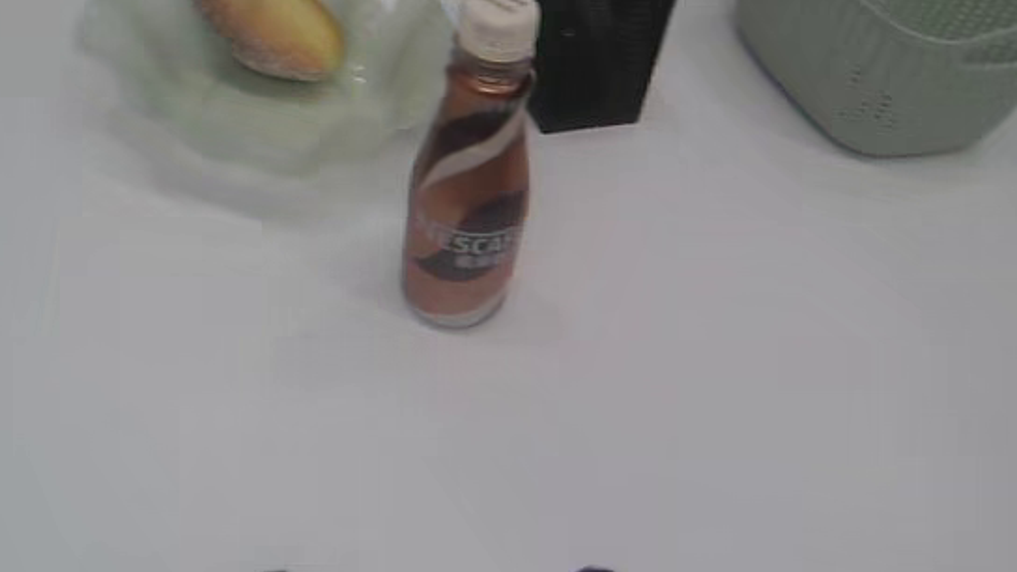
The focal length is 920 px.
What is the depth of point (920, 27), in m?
0.68
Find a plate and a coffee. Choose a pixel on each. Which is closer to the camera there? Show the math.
Plate: at (195, 109), depth ≈ 56.1 cm
Coffee: at (472, 165), depth ≈ 40.5 cm
Depths: 40.5 < 56.1
Closer to the camera: coffee
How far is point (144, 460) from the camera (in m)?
0.41
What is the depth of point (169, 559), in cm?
38.0
